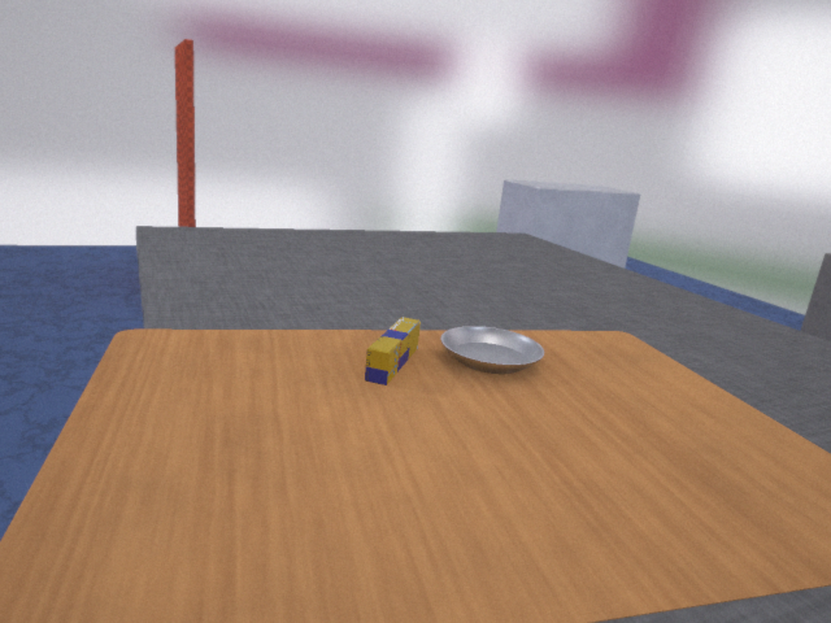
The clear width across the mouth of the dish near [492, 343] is 7.6 centimetres.
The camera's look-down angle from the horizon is 18°.
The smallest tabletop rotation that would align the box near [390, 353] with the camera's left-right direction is 74°.
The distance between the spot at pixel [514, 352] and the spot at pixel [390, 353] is 12.5 centimetres.
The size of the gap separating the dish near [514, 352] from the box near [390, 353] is 1.7 centimetres.
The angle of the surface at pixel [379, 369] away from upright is 0°.
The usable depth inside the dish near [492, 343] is 1.0 centimetres.
